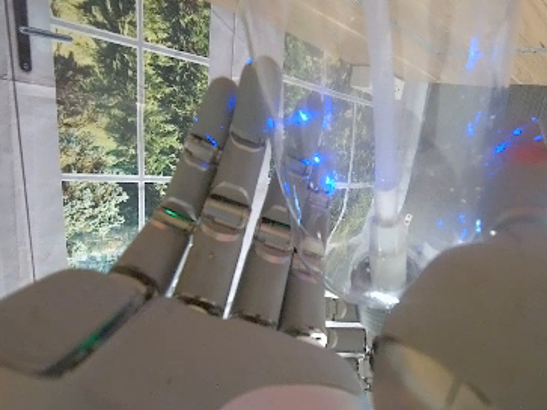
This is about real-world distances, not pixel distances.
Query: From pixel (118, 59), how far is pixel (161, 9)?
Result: Approx. 10.3 cm.
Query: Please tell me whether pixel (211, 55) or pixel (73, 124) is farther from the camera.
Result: Pixel (211, 55).
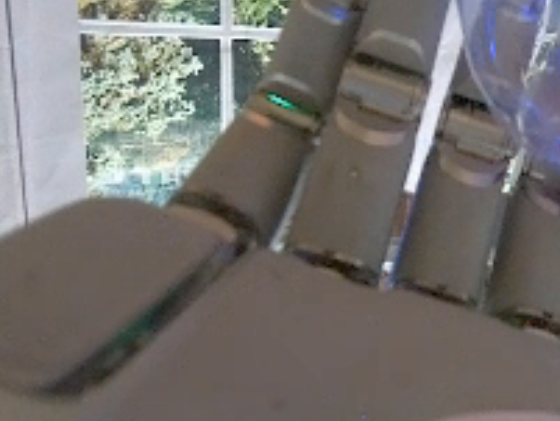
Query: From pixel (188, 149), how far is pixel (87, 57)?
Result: Approx. 11.1 cm.
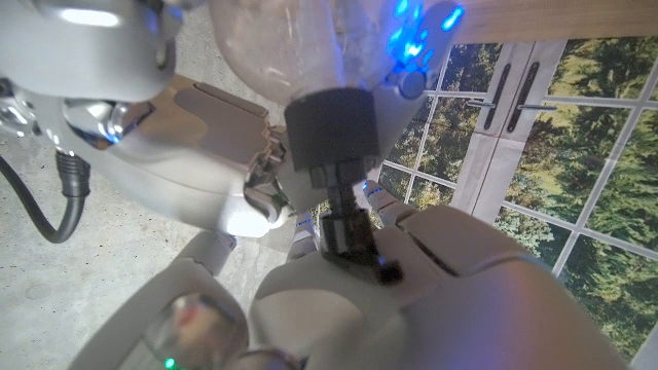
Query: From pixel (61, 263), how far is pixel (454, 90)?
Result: Approx. 116.0 cm.
